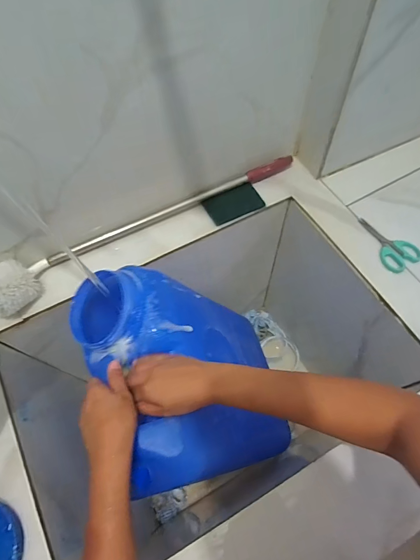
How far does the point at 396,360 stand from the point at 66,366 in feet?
2.129

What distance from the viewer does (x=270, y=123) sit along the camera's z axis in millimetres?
647

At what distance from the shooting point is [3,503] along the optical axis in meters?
0.391

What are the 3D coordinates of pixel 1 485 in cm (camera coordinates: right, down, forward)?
(-27.9, 27.8, 41.5)

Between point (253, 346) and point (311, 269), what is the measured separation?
0.204 m

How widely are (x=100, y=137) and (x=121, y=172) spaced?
0.172 ft

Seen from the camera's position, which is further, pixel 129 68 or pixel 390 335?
pixel 390 335

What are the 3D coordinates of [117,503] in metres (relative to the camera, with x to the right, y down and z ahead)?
(-0.090, 0.222, 0.300)

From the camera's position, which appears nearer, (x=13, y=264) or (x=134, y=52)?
(x=134, y=52)

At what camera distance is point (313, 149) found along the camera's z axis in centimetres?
64.3

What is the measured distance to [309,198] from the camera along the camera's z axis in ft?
2.122

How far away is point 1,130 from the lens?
0.430m

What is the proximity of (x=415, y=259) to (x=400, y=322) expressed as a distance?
0.119 m

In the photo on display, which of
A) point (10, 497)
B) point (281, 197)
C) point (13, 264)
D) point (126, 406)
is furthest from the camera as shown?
point (281, 197)

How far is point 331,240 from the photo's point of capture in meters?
0.600

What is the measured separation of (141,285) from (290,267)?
0.414m

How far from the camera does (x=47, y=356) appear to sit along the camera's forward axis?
0.665m

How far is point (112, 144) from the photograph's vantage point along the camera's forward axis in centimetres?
48.6

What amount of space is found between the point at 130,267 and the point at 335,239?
1.183ft

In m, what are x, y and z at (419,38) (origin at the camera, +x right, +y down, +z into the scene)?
(0.325, -0.365, 0.556)

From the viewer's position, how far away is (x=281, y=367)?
0.868 metres

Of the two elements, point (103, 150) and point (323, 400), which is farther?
point (103, 150)

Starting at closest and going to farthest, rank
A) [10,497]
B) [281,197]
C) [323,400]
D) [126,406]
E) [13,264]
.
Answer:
[323,400] < [126,406] < [10,497] < [13,264] < [281,197]
